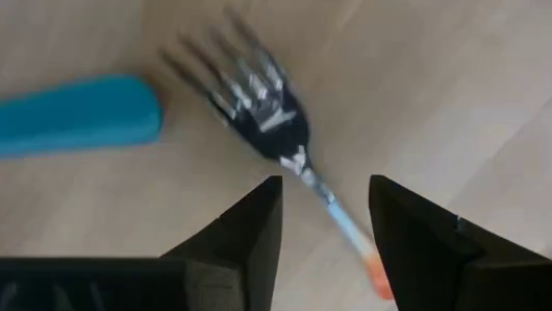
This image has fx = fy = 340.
Poking the blue fork handle at x=56, y=118 so it moves toward the image's vertical centre line: right or left side? left
After a 90-degree counterclockwise rotation of the image, is the blue fork handle at x=56, y=118 positioned above or below the orange-handled fork at x=265, y=118? below
